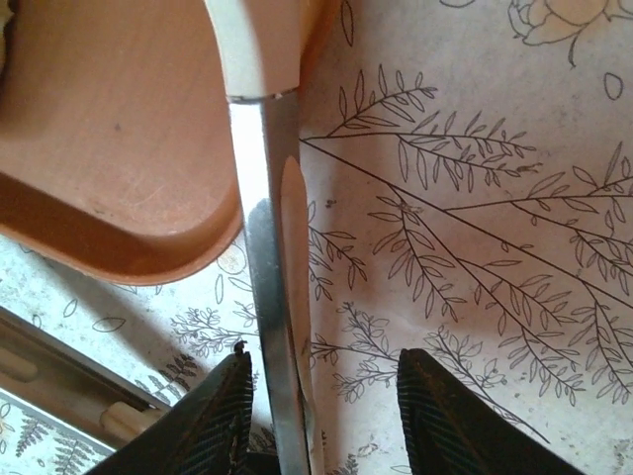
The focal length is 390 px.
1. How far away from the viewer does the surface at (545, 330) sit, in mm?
Close to 105 mm.
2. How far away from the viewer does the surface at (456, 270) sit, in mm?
Close to 103 mm.
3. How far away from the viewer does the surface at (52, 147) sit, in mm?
Close to 102 mm.
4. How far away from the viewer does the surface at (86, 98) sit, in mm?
Close to 96 mm.
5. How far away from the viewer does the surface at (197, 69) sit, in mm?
Close to 90 mm.
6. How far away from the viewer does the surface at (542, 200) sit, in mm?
Close to 94 mm.
